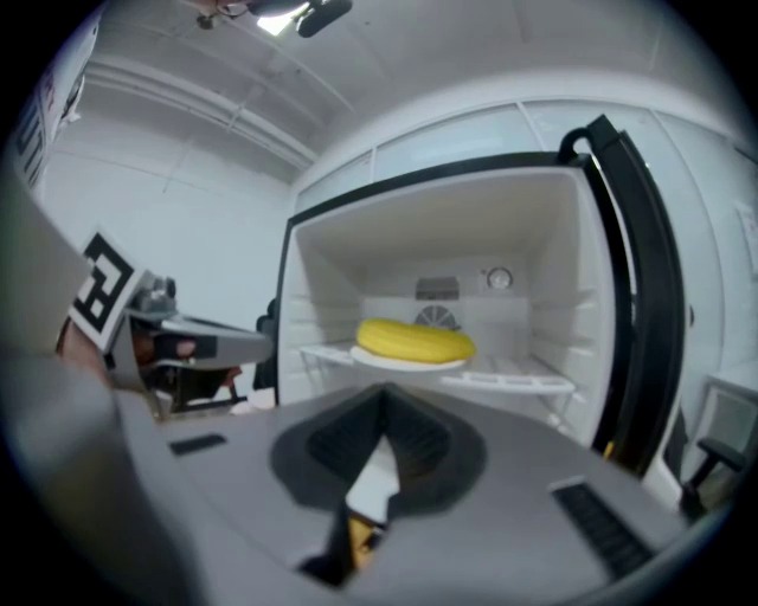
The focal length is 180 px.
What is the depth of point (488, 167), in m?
0.124
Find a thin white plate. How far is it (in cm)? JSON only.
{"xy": [417, 367], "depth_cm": 17.0}
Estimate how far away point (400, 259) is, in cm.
36.0
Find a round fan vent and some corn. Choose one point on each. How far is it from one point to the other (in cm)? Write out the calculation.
Round fan vent: at (438, 316), depth ≈ 32.4 cm
Corn: at (385, 337), depth ≈ 20.2 cm
Gap across the image ≈ 10.3 cm
Depth gap = 32.4 - 20.2 = 12.2 cm
Total distance = √(gap across the image² + depth gap²) = √(10.3² + 12.2²) = 16.0 cm
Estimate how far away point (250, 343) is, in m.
0.127
